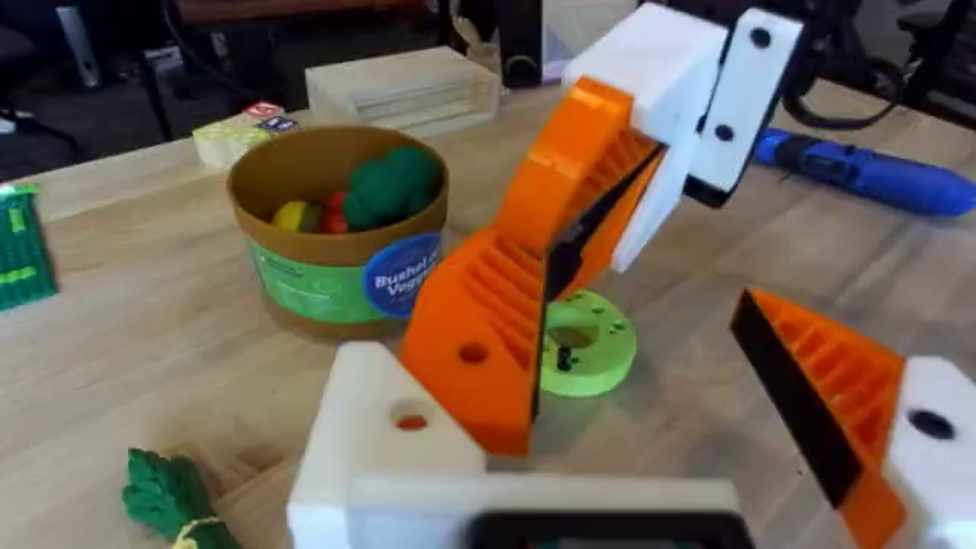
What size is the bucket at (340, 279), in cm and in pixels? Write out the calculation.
Actual size ≈ 15.9 cm
Opposite edges: (337, 127), (337, 339)
Size in pixels = 339 - 127 = 212 px
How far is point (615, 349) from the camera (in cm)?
37.4
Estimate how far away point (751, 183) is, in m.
0.591
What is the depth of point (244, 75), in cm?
149.5
